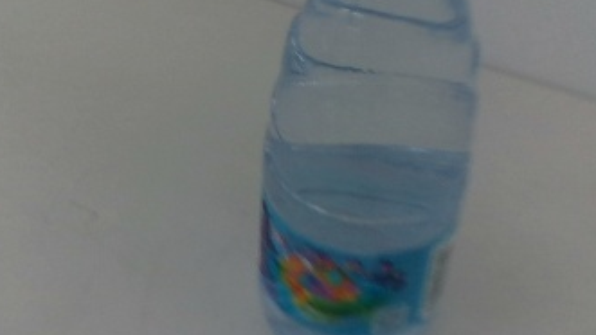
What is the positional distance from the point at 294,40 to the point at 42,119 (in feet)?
0.69

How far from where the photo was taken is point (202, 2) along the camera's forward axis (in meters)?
0.51

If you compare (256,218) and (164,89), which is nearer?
(256,218)

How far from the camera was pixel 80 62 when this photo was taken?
447 mm

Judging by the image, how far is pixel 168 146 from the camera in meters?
0.39

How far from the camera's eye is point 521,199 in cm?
37.6

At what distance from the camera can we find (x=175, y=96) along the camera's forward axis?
16.88 inches

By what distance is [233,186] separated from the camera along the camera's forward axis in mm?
371

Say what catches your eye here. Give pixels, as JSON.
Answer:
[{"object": "bottle", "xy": [366, 193]}]

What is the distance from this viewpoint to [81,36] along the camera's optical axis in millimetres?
468

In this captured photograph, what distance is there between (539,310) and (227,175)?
0.15 metres

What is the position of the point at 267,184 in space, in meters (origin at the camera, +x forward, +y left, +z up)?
(0.262, 0.010, -0.006)

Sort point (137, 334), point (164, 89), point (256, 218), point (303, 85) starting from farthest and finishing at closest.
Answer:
1. point (164, 89)
2. point (256, 218)
3. point (137, 334)
4. point (303, 85)

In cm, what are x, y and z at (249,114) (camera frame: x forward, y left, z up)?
(41.9, 2.5, 2.7)

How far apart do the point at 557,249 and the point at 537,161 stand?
0.210ft

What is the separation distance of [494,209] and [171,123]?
0.533ft

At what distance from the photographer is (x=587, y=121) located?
43.0cm
